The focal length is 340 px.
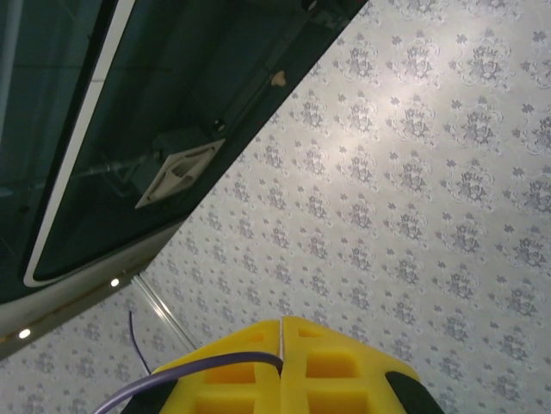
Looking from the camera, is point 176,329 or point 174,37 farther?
point 174,37

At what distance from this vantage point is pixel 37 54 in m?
1.91

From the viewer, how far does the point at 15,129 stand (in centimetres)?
215.7

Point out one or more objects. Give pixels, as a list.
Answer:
- purple cable (215,361)

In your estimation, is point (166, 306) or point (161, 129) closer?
point (166, 306)

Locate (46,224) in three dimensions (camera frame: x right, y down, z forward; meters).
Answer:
(-1.726, 0.129, 2.502)

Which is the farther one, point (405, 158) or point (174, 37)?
point (174, 37)

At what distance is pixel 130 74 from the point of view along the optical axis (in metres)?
2.58

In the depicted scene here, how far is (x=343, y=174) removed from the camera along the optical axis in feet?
2.00

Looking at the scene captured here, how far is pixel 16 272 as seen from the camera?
2996 millimetres

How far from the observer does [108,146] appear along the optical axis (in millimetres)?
2976

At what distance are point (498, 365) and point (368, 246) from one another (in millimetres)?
296

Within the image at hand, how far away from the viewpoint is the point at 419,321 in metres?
0.62

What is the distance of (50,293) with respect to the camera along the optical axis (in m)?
3.59

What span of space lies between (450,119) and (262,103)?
121.83 inches

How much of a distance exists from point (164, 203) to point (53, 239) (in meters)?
1.36

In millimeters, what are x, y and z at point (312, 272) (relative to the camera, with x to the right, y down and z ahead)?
(74, 136, 707)

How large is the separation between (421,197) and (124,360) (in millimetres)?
810
